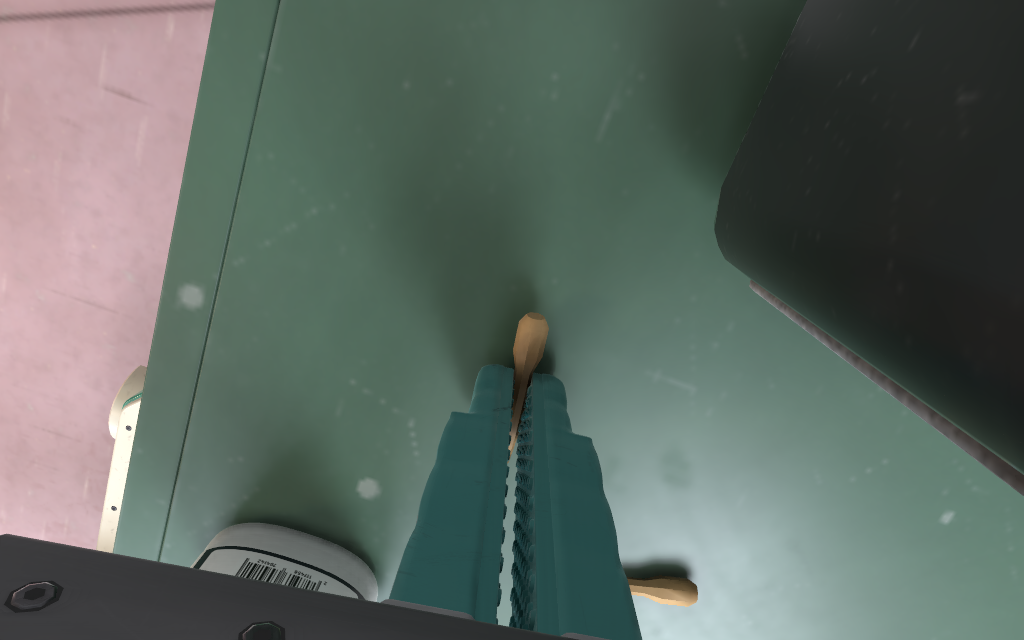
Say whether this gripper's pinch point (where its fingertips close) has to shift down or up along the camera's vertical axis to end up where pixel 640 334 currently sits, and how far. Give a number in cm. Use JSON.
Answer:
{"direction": "up", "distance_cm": 2.3}

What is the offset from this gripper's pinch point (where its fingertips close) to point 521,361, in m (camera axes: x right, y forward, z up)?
(0.002, -0.013, 0.015)

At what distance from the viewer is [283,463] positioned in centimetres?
22.3

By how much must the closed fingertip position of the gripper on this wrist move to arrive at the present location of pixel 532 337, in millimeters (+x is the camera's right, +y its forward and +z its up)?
(5, -17, 22)

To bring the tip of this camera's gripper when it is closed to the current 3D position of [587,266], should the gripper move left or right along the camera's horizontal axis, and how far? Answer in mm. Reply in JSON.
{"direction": "right", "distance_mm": 23}

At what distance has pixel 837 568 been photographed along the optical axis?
0.227m

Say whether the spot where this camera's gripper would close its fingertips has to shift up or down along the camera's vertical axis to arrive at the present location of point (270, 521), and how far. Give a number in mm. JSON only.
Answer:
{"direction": "down", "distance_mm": 48}

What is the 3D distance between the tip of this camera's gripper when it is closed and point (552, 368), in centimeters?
1.7

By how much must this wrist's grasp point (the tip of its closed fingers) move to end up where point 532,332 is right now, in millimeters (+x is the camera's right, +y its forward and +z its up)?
(5, -18, 24)

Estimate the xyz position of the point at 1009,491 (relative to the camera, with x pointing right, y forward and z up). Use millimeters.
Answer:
(174, 215, -60)

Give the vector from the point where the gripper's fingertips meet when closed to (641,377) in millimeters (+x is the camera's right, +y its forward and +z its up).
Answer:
(42, 1, 8)

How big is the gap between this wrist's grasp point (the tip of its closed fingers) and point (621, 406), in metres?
0.036

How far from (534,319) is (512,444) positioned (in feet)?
0.152

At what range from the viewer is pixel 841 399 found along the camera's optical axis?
20.7cm

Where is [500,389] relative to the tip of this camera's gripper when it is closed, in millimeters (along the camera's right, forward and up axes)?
(-5, -25, 7)

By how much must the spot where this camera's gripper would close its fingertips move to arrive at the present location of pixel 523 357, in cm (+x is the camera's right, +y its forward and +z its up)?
(0.2, -1.4, 1.6)

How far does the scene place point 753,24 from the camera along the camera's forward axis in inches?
6.85

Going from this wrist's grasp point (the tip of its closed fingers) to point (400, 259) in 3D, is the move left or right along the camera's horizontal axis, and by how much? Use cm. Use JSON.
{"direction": "left", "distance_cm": 3.7}
